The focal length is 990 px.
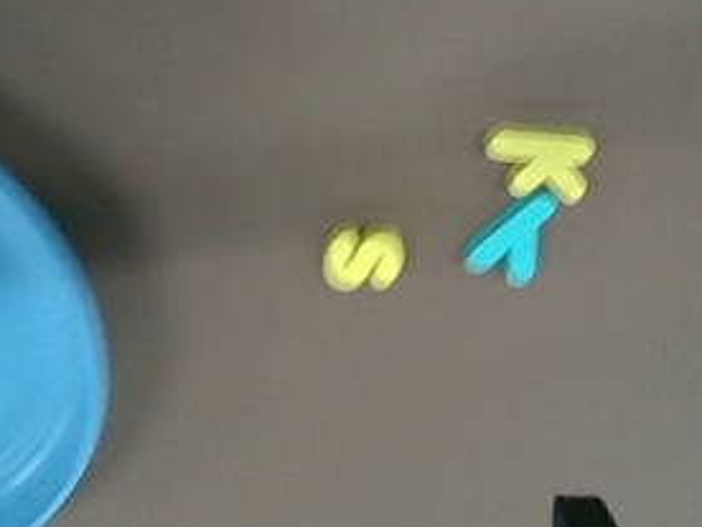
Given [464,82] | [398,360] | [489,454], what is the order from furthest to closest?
[489,454]
[398,360]
[464,82]

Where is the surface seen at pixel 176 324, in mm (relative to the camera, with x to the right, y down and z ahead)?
(-61, 21, 346)

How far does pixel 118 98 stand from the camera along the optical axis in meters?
0.30

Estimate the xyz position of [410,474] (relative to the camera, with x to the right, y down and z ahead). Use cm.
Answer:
(2.2, 7.9, 38.5)

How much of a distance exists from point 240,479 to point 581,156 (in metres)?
0.18

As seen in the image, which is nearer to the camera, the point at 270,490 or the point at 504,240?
the point at 504,240

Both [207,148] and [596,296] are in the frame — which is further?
[596,296]

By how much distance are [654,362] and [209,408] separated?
0.16m

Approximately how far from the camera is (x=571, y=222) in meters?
0.34

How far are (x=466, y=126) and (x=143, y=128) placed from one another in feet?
0.34

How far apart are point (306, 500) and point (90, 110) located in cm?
17.3

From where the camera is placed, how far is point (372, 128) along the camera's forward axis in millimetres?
314

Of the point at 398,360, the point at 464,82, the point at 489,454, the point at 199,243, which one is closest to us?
the point at 464,82

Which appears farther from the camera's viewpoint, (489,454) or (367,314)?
(489,454)

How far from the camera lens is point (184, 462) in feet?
1.23

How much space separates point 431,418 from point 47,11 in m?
0.20

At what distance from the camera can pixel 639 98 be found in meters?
0.31

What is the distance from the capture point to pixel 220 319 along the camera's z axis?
346 millimetres

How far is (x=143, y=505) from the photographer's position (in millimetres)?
386

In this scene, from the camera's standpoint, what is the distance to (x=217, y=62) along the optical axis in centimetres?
30.0

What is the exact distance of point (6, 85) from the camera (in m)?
0.30

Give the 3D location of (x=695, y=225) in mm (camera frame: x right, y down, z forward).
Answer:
(117, -13, 338)

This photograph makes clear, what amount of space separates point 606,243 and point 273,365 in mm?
124
